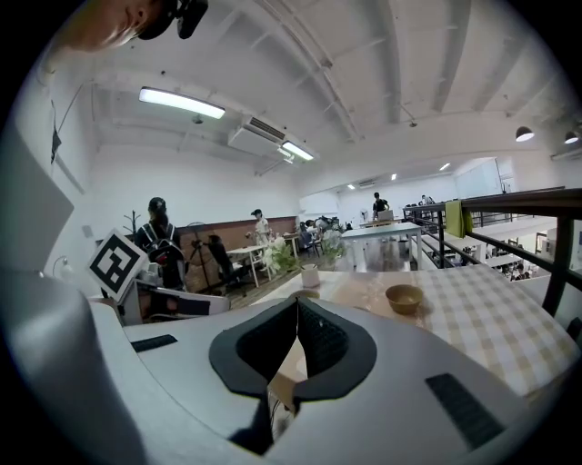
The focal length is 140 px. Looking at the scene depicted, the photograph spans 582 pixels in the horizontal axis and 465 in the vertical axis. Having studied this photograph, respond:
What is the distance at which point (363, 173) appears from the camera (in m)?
3.366

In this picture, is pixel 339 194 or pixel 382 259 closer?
pixel 382 259

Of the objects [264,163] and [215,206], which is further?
[264,163]

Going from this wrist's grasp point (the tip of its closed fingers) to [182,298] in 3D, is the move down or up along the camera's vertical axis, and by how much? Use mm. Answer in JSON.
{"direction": "down", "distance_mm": 26}

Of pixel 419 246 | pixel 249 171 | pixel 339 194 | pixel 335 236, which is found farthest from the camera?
pixel 339 194

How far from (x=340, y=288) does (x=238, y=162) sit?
363.4cm

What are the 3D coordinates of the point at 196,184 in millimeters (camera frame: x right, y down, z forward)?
(-1984, -986, 2356)

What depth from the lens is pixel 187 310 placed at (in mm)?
127

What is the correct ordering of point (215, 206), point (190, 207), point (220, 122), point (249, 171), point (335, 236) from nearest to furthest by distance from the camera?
1. point (335, 236)
2. point (220, 122)
3. point (190, 207)
4. point (215, 206)
5. point (249, 171)

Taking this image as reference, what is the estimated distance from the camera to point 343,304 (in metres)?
0.431

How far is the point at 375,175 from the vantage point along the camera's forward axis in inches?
126.36

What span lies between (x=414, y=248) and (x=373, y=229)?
42.14 inches

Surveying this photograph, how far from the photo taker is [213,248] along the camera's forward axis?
2.048 m

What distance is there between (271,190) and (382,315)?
12.992 ft

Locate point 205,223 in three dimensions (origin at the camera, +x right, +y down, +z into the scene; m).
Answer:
(-1.785, -0.194, 2.478)

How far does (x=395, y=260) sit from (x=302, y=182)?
3.534 m

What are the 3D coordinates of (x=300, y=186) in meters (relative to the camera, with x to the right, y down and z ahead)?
(0.182, -1.593, 4.530)

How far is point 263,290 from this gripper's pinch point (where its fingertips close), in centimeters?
239.1

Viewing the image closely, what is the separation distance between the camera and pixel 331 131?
2.875 m

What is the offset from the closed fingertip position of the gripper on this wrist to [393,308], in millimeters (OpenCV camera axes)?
(287, 161, 210)

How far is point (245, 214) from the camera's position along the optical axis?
319.4cm

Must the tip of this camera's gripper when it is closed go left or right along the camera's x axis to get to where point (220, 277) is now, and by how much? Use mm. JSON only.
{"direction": "left", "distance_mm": 1337}

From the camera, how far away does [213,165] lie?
8.559 ft

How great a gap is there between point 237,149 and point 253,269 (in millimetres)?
2641

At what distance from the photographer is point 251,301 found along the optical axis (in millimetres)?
1933

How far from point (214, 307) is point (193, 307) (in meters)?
0.028

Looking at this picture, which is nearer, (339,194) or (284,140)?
(284,140)
